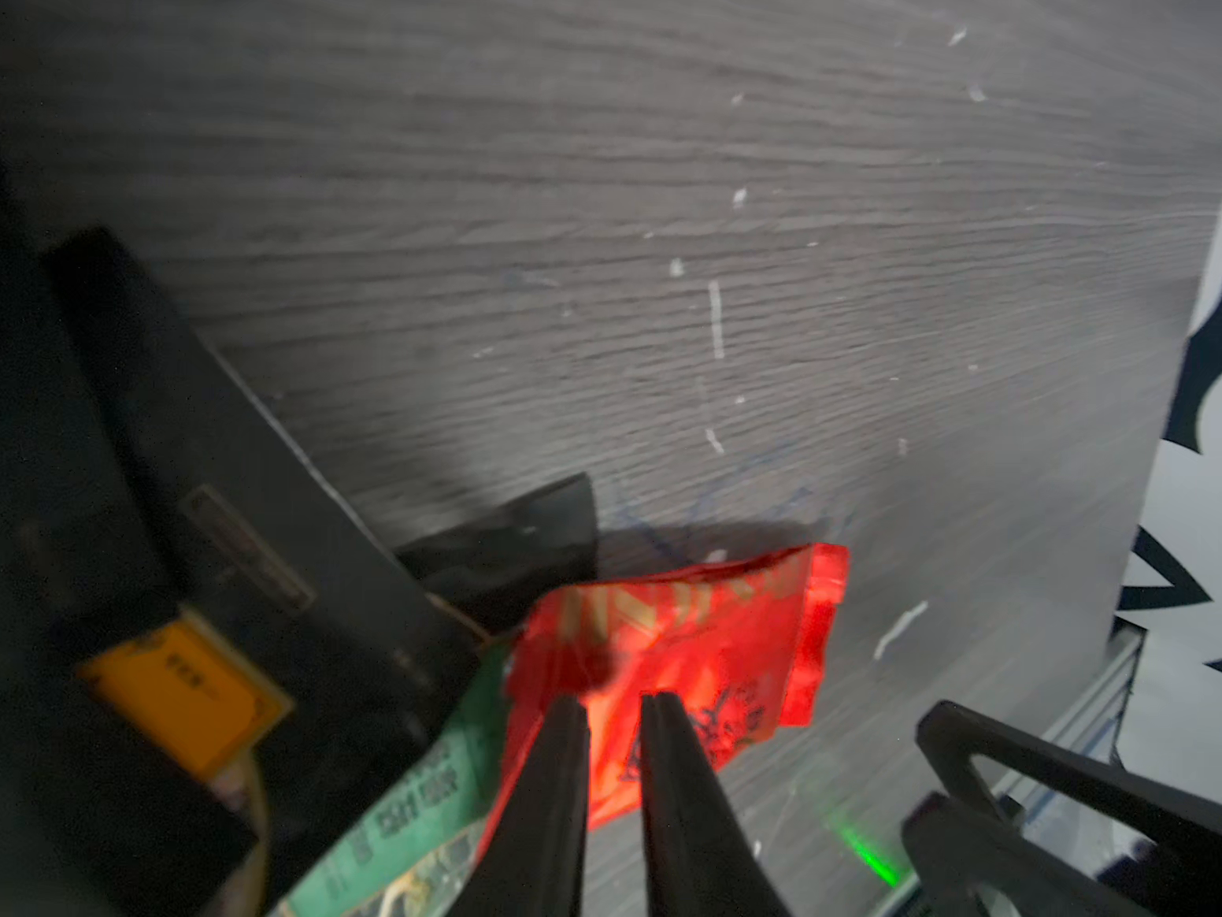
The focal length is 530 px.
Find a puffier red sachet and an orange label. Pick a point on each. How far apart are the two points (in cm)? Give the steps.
Puffier red sachet: pixel (710, 632), depth ≈ 11.5 cm
Orange label: pixel (175, 678), depth ≈ 6.3 cm
Gap in the image plane ≈ 7.6 cm
Depth gap = 11.5 − 6.3 = 5.2 cm
Straight-line distance = √(gap in the image plane² + depth gap²) = √(7.6² + 5.2²) = 9.2 cm
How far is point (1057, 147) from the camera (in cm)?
18.0
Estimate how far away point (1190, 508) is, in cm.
39.8
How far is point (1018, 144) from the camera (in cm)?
16.6
